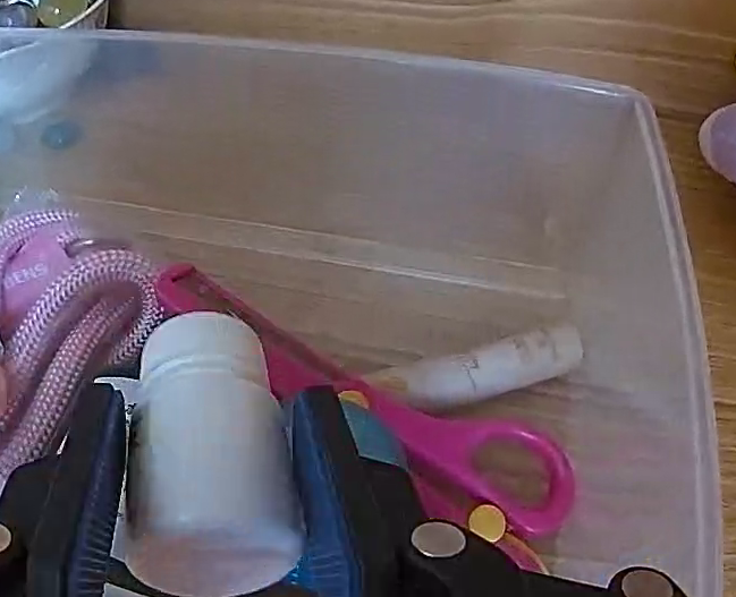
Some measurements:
Question: For this photo, is pixel column 24, row 446 or the white pill bottle @ column 211, row 449 closer to the camera?
Options: the white pill bottle @ column 211, row 449 | pixel column 24, row 446
Answer: the white pill bottle @ column 211, row 449

Question: Tell me the distance from the viewpoint to pixel column 472, row 337.
Options: 37.0cm | 22.1cm
Answer: 22.1cm

Question: Need depth of pixel column 324, row 221 from the camera.
Options: 13.8cm | 23.8cm
Answer: 23.8cm

Question: Tell me the distance from the viewpoint to pixel column 40, row 117.
Options: 22.2cm | 73.6cm | 12.2cm | 40.4cm
Answer: 22.2cm

Question: Pixel column 386, row 96 is how far from the camera?
Options: 10.5cm | 19.7cm
Answer: 19.7cm

Question: What distance is pixel column 460, row 295 from the camera at?
Options: 3.5cm | 6.6cm | 23.1cm | 12.4cm
Answer: 23.1cm

Question: From the camera, how far is pixel column 397, row 318?
Options: 11.4cm | 22.4cm
Answer: 22.4cm

